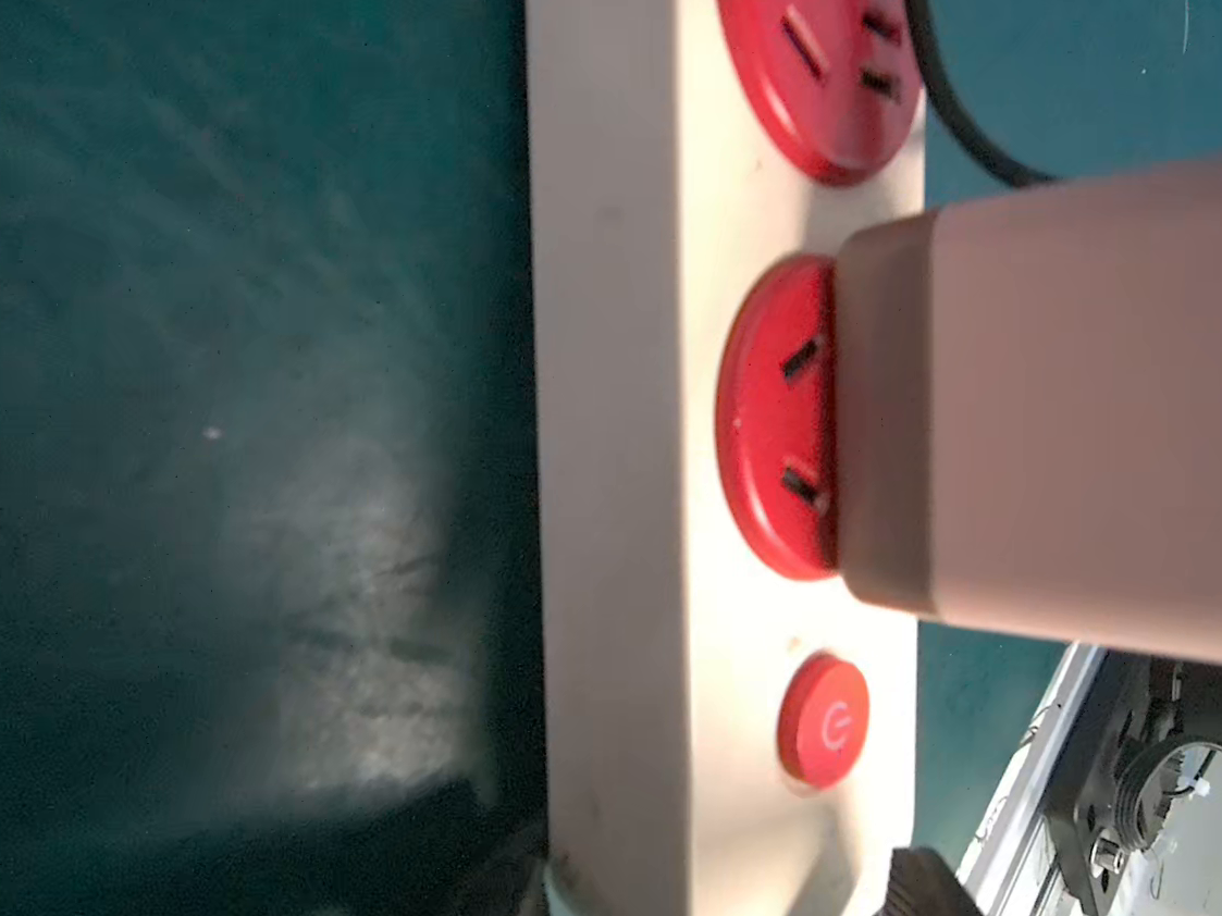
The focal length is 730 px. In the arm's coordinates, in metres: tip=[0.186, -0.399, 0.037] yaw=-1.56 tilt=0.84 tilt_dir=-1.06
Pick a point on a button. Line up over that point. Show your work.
Button: at (825, 717)
Going straight down, the gripper lands at: (721, 850)
Gap right in the image ≈ 0.007 m
Gap up in the image ≈ 0.018 m
Image right, in the arm's axes = (cos(yaw), sin(yaw)) = (cos(-1.56), sin(-1.56)) = (0.011, -1.000)
Image up, in the arm's axes = (-sin(yaw), cos(yaw)) = (1.000, 0.011)
Move = gap right × image right + gap up × image up = 0.007 × (0.011, -1.000) + 0.018 × (1.000, 0.011) = (0.018, -0.007) m
New position = tip + move = (0.186, -0.399) + (0.018, -0.007) = (0.204, -0.406) m
Distance to move = √(0.018² + (-0.007)²) = 0.019 m
Lined up before moving (within 0.02 m)? 0.019 < 0.02, so yes
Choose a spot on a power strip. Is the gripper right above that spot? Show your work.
Power strip: at (627, 419)
Going straight down, the gripper lands at: (721, 850)
Gap right in the image ≈ -0.012 m
Gap up in the image ≈ 0.053 m
Image right, in the arm's axes = (cos(yaw), sin(yaw)) = (cos(-1.56), sin(-1.56)) = (0.011, -1.000)
Image up, in the arm's axes = (-sin(yaw), cos(yaw)) = (1.000, 0.011)
Move = gap right × image right + gap up × image up = -0.012 × (0.011, -1.000) + 0.053 × (1.000, 0.011) = (0.053, 0.013) m
New position = tip + move = (0.186, -0.399) + (0.053, 0.013) = (0.239, -0.386) m
Distance to move = √(0.053² + 0.013²) = 0.055 m
Lined up (within 0.02 m)? 0.055 ≥ 0.02, so no
